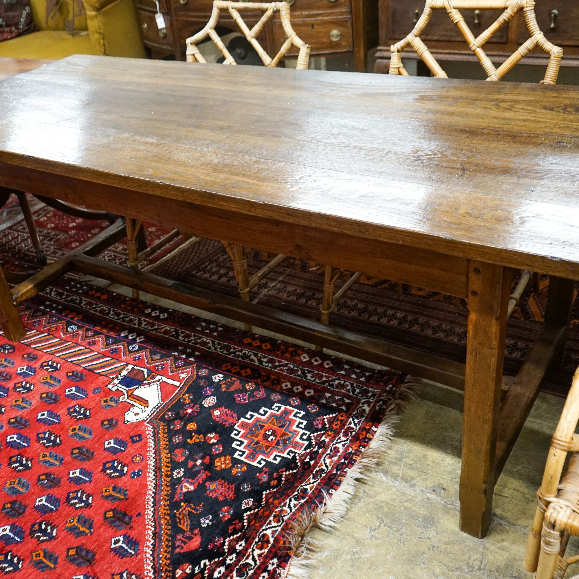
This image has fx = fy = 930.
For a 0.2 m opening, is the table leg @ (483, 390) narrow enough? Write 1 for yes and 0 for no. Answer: 1
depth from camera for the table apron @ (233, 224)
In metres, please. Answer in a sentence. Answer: In camera coordinates, the table apron @ (233, 224) has a depth of 2.22 m.
